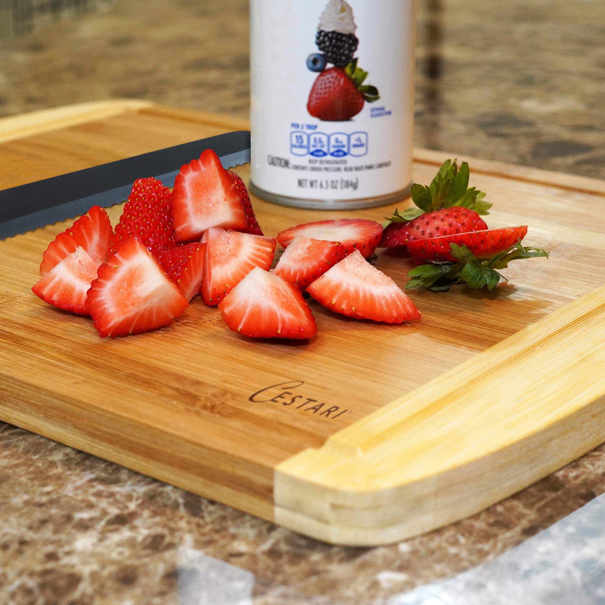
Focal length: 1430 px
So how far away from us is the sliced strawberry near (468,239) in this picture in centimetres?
about 43.4 cm
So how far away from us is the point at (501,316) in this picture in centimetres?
about 42.6 cm
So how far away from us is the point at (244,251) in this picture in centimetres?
about 43.4 cm
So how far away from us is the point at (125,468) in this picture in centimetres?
about 36.9 cm
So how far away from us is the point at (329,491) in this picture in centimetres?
about 33.9 cm
